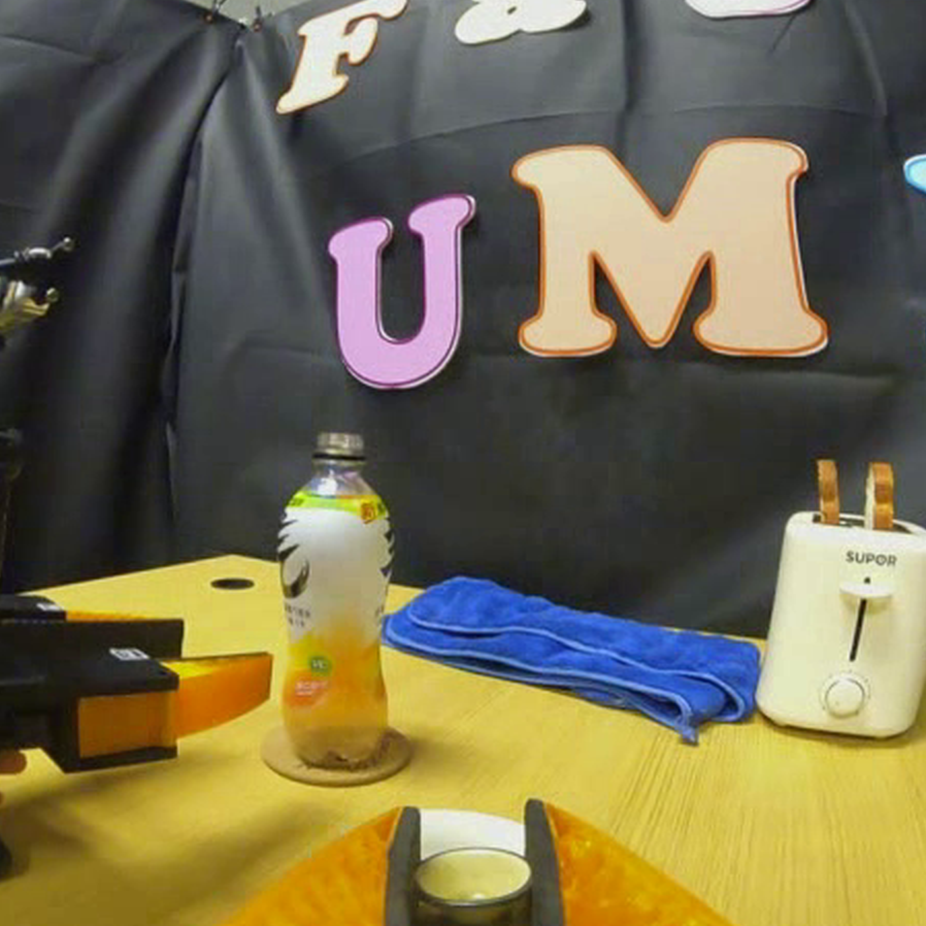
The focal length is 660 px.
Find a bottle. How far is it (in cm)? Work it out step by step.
Pixel: (335, 539)
Opposite edges: (285, 607), (384, 605)
Size in the image = √((384 - 285)² + (607 - 605)²) = 99 px
Actual size ≈ 5.3 cm
Distance from the camera = focal length · actual size / size in the image = 660 · 5.3 / 99 = 35.3 cm
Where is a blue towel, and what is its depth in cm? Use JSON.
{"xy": [646, 669], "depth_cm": 49.7}
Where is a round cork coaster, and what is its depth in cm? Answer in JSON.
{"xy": [279, 755], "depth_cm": 36.6}
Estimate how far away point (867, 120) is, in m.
0.564
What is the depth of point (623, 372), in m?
0.781
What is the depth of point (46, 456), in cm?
101.7
